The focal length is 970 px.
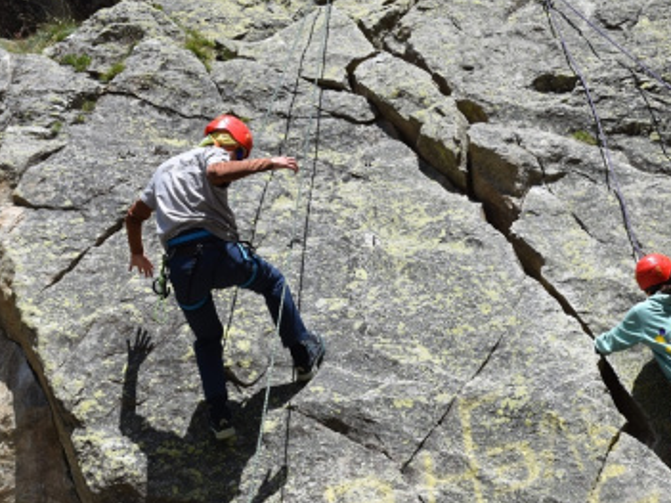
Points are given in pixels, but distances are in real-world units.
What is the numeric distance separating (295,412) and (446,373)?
45.5 inches

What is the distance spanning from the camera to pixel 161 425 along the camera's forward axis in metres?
6.99

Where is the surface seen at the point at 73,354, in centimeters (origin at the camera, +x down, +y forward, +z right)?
(77, 744, -192)

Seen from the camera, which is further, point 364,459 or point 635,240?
point 635,240

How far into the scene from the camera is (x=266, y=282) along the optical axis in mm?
6884

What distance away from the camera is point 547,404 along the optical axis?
687 cm

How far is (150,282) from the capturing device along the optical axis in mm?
8008

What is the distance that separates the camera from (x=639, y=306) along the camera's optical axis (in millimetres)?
7043

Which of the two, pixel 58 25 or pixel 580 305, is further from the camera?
pixel 58 25

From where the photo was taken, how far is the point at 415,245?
27.4 feet

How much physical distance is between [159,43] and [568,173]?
452 centimetres

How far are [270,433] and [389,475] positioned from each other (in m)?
0.89

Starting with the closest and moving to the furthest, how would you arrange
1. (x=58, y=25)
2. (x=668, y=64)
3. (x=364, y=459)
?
(x=364, y=459) → (x=668, y=64) → (x=58, y=25)

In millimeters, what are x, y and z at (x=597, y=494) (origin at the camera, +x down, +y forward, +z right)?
(1631, 6372, 1753)

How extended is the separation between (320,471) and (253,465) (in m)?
0.46

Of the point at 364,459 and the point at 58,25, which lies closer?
the point at 364,459

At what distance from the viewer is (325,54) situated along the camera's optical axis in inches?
421

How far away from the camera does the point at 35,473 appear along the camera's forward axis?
770 centimetres

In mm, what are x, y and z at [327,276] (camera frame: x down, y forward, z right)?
(205, 8066, -59)

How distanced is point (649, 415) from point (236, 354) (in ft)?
10.2

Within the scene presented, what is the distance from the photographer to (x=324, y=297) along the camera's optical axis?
7888 mm

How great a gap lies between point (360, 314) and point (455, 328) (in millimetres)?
765

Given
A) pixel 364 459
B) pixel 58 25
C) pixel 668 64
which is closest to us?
pixel 364 459
